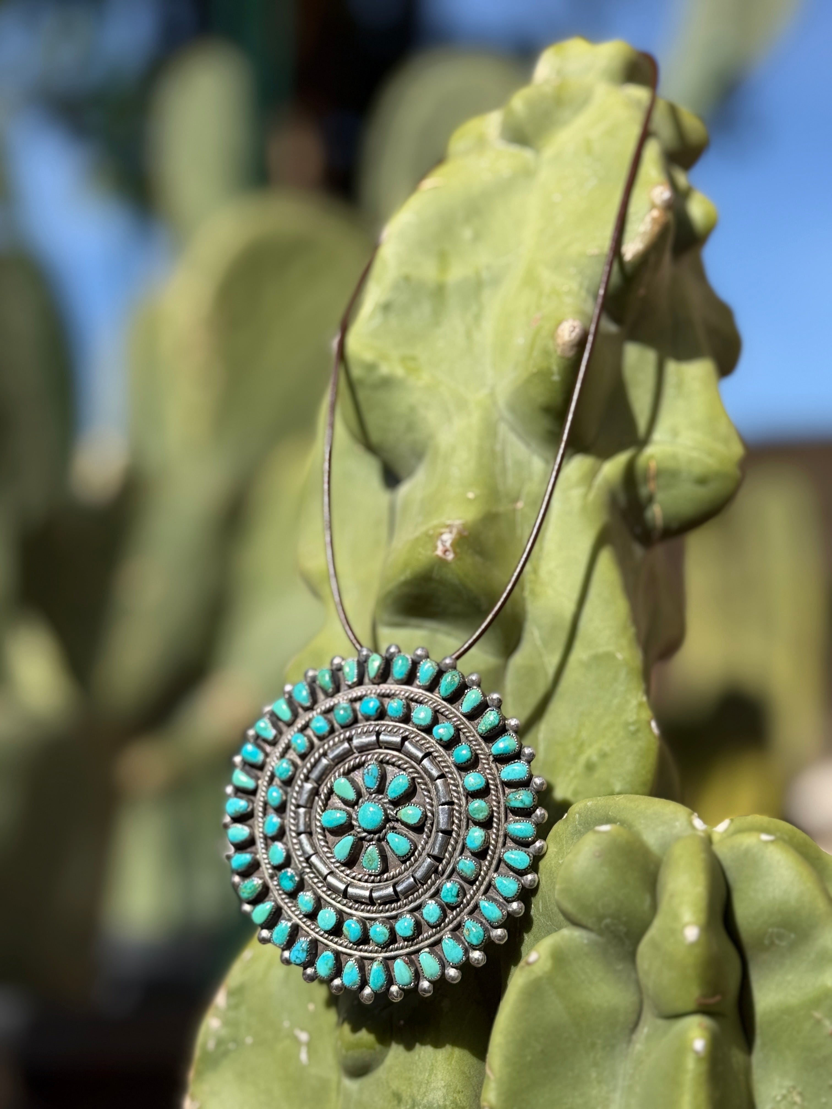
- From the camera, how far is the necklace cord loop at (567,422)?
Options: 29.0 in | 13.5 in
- 13.5 in
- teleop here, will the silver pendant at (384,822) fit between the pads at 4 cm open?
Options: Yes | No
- No
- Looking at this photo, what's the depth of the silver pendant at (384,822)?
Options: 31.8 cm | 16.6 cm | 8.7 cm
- 31.8 cm
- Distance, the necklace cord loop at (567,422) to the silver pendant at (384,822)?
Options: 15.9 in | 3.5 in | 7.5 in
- 3.5 in
